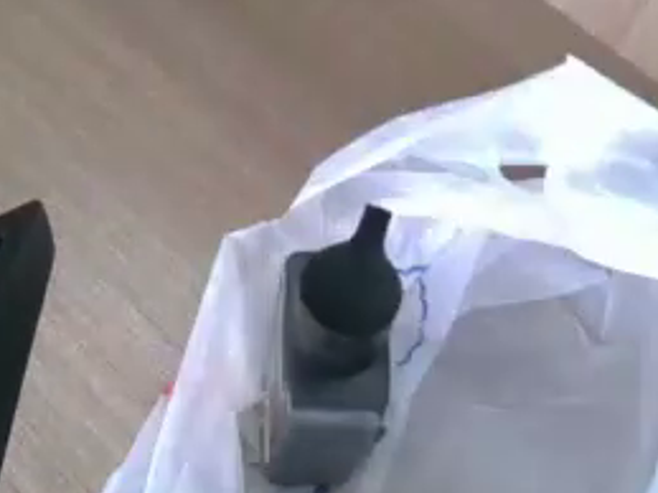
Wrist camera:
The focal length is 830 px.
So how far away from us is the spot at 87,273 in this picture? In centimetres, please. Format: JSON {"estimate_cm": 39.8}
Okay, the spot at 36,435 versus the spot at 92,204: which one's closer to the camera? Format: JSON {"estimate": "spot at 36,435"}
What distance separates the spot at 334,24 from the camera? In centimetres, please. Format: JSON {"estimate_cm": 49.1}
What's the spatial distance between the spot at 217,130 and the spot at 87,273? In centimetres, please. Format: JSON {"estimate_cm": 10.6}
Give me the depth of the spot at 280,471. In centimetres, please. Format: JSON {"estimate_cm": 33.0}
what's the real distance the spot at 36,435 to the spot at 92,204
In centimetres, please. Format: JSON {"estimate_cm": 12.0}
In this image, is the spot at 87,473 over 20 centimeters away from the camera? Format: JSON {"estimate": true}
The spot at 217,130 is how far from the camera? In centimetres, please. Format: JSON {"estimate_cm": 44.8}
